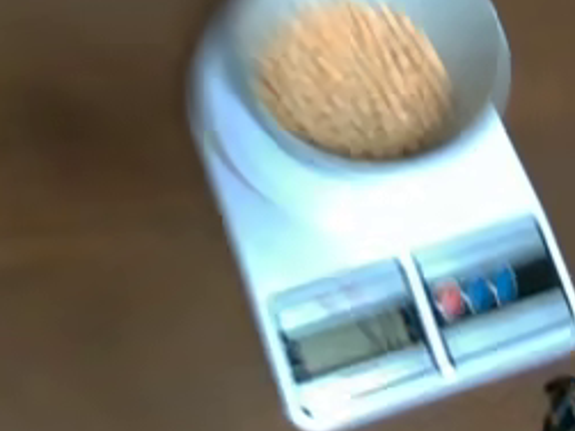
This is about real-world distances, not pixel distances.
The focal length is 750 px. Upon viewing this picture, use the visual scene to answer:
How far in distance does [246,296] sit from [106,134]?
111mm

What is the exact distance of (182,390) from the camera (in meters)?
0.35

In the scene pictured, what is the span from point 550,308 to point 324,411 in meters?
0.12

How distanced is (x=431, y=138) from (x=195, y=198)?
4.68 inches

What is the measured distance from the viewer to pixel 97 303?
1.161ft

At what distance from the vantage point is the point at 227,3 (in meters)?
0.41

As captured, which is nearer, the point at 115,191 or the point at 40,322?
the point at 40,322

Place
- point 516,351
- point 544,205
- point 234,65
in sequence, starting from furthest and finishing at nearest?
point 544,205 → point 516,351 → point 234,65

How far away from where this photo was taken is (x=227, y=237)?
373mm

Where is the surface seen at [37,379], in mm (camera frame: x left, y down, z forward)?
(117, 76, 340)

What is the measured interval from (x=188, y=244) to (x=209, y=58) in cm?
9.2

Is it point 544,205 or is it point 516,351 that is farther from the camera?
point 544,205

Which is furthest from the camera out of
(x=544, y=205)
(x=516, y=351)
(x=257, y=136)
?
(x=544, y=205)

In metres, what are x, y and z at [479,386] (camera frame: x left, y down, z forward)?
(-0.091, 0.081, 0.372)

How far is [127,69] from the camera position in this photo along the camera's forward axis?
0.39m

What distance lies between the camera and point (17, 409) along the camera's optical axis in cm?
33.4

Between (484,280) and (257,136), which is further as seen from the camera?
(484,280)

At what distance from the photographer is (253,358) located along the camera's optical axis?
0.36m

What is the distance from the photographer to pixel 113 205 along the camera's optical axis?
369mm

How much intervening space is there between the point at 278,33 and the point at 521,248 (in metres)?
0.16

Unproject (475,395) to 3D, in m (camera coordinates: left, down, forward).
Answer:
(-0.088, 0.085, 0.370)

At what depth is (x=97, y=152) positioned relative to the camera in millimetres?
376

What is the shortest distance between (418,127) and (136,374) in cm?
17.5
